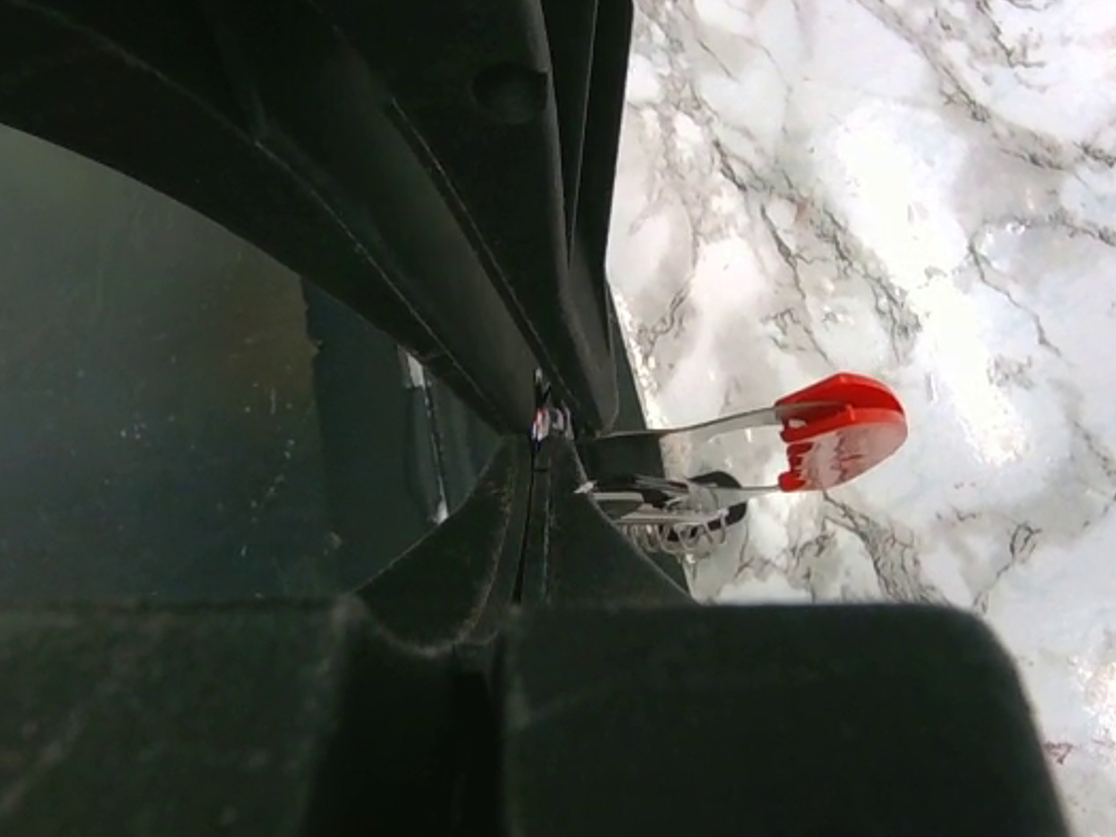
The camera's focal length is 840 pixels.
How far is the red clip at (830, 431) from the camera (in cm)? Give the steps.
True size ≈ 2.6 cm
Edges: (790, 445), (903, 407)
Size in pixels = √((903 - 790)² + (445 - 407)²) = 119 px
Distance = focal length · true size / size in pixels = 840 · 2.6 / 119 = 18.4 cm
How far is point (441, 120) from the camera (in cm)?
9.4
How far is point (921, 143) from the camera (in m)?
0.35
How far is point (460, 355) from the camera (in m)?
0.13
